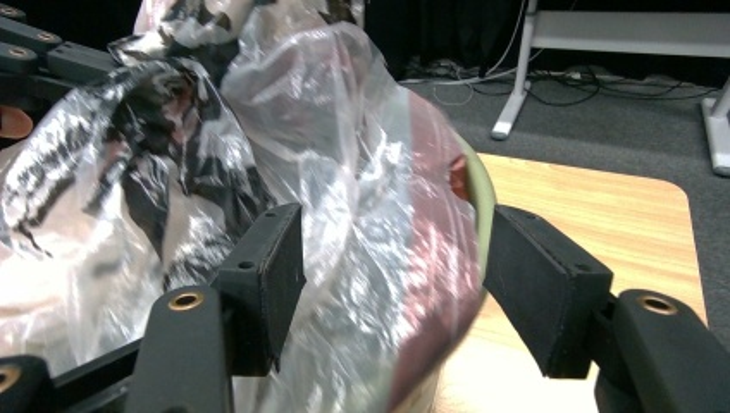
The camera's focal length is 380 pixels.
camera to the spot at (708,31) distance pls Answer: ~4.6 ft.
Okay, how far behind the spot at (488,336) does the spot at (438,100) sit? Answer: ~5.2 ft.
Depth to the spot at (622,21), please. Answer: ~5.0 ft.
